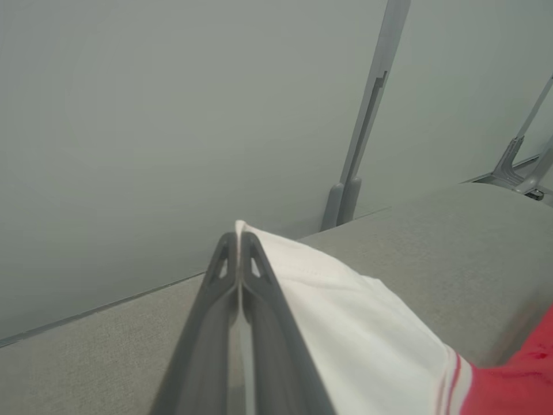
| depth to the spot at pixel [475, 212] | 456 mm. |
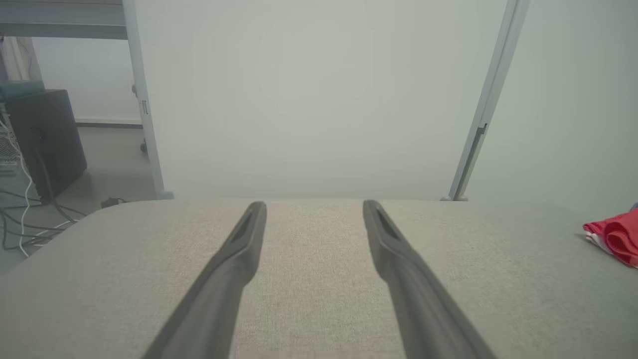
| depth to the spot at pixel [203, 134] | 686 mm. |
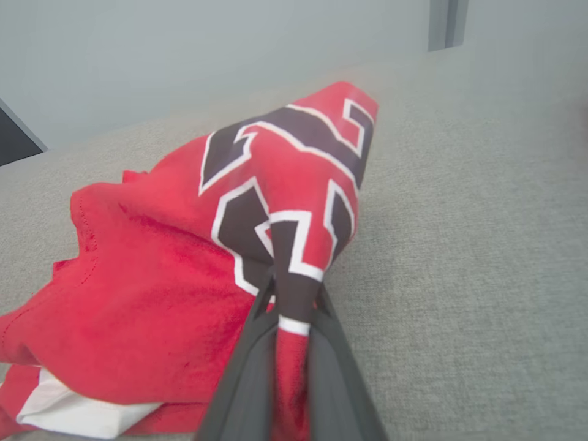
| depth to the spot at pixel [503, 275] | 143 mm. |
